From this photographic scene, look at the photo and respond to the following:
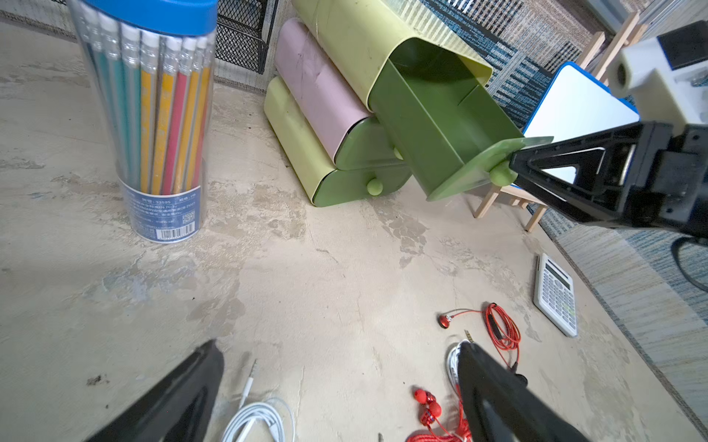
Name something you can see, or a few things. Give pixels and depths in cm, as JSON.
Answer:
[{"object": "calculator", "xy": [555, 295], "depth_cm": 46.5}]

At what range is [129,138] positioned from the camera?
0.534 ft

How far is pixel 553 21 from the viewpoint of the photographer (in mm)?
517

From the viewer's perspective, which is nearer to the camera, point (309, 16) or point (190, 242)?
point (190, 242)

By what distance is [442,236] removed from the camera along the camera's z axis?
17.56 inches

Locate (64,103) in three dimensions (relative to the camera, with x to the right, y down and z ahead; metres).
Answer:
(-0.327, -0.122, 0.290)

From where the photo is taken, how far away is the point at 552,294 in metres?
0.46

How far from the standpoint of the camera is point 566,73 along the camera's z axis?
1.360 feet

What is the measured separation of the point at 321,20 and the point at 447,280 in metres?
0.37

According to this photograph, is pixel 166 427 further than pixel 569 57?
No

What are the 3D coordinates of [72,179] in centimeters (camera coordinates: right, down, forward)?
(-26.8, -3.3, 24.5)

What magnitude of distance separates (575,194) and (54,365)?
40.1cm

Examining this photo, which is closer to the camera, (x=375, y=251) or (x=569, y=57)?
(x=375, y=251)

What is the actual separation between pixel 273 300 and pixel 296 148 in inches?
7.66

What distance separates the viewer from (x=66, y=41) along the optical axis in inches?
13.78

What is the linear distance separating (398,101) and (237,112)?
12.07 inches

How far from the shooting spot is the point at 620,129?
180 millimetres

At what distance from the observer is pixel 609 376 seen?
0.42m
